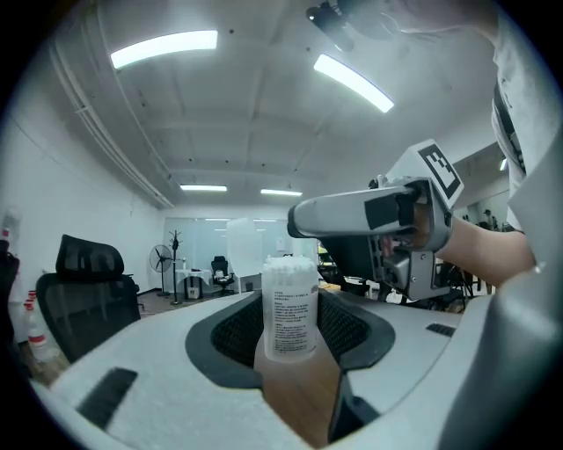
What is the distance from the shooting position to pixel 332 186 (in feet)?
14.827

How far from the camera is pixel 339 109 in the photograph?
2.093 meters

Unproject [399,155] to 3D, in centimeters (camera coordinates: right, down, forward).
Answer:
(335.5, -208.2, 294.5)

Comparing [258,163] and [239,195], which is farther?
[239,195]

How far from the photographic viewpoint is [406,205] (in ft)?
0.240

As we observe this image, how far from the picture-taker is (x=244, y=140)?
2799mm

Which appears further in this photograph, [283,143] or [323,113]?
[283,143]

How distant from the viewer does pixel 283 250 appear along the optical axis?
4541 millimetres

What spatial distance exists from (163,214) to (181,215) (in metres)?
0.673

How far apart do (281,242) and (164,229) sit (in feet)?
12.753

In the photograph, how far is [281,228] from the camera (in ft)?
15.501

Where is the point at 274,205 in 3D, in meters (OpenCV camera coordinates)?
(-0.417, -0.742, 4.851)

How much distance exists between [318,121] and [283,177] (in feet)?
6.609

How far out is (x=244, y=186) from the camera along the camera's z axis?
15.001 ft

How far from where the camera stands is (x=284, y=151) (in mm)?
3294

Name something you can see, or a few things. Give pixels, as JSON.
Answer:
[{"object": "container", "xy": [290, 308]}]

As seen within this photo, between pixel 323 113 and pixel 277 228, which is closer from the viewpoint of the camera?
pixel 323 113

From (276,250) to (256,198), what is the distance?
77.99 inches
